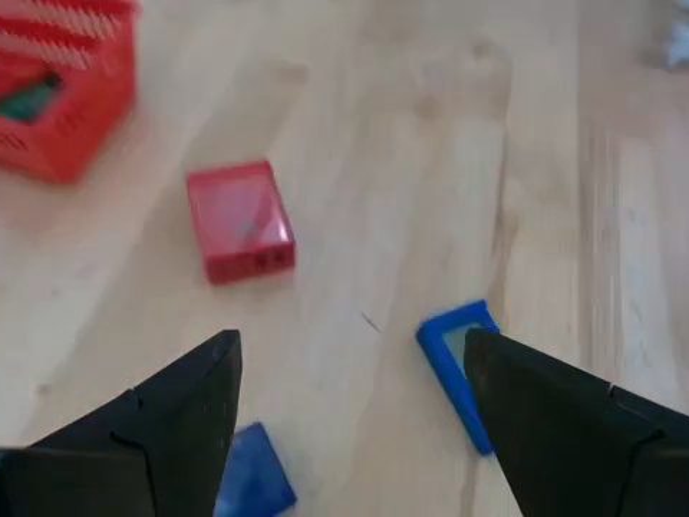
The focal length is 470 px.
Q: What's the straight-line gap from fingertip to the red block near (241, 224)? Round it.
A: Roughly 13 cm.
